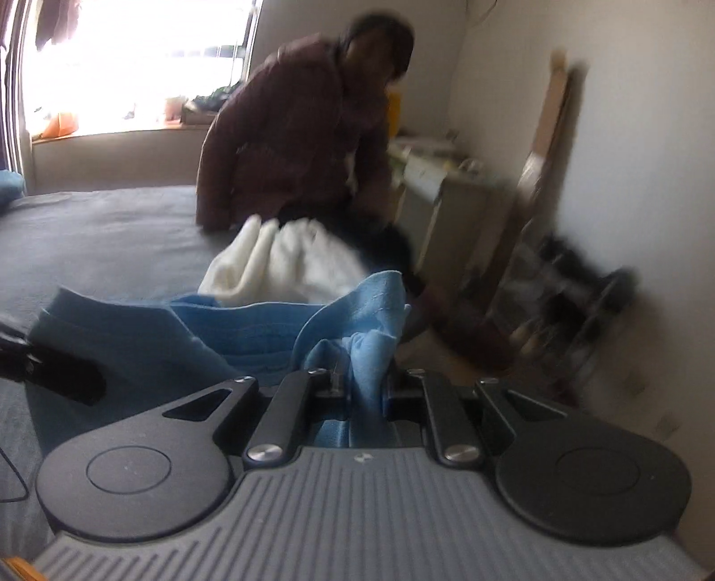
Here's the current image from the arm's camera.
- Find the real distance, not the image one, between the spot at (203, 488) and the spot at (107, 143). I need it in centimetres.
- About 230.7 centimetres.
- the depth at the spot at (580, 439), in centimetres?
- About 6.0 centimetres.
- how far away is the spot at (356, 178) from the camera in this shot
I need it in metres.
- About 0.813 metres.
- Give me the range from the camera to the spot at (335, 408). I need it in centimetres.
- About 9.5 centimetres.
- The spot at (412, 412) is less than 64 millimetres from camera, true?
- No.
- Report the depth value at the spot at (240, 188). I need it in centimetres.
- About 71.6 centimetres.
